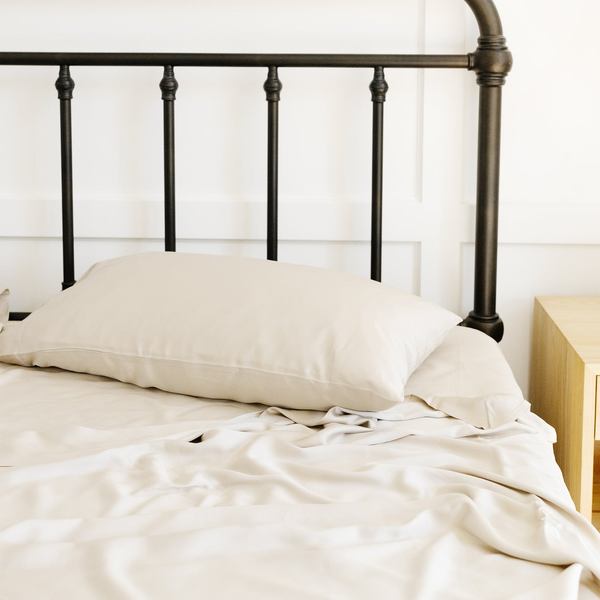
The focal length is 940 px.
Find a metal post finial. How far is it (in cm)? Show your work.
Pixel: (273, 85)
Edge pixels: (272, 66), (273, 101)
Size in pixels = sqrt((273 - 272)^2 + (101 - 66)^2) = 35 px
Physical size: about 5.6 cm
Distance from the camera = focal length * physical size / size in pixels = 940 * 5.6 / 35 = 150.4 cm
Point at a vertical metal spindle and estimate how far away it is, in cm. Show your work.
Pixel: (67, 175)
Edge pixels: (63, 65), (69, 286)
Size in pixels = sqrt((69 - 63)^2 + (286 - 65)^2) = 221 px
Physical size: about 36.6 cm
Distance from the camera = focal length * physical size / size in pixels = 940 * 36.6 / 221 = 155.7 cm
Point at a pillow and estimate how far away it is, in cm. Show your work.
Pixel: (469, 381)
Edge pixels: (427, 358), (527, 409)
Size in pixels = sqrt((527 - 427)^2 + (409 - 358)^2) = 112 px
Physical size: about 14.7 cm
Distance from the camera = focal length * physical size / size in pixels = 940 * 14.7 / 112 = 123.4 cm
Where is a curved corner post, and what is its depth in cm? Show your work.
Pixel: (487, 166)
Edge pixels: (487, 334), (489, 2)
Size in pixels = sqrt((489 - 487)^2 + (334 - 2)^2) = 332 px
Physical size: about 53.4 cm
Distance from the camera = focal length * physical size / size in pixels = 940 * 53.4 / 332 = 151.2 cm
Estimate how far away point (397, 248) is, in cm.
163.3
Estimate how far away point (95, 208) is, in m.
1.632
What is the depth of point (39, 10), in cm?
160.1
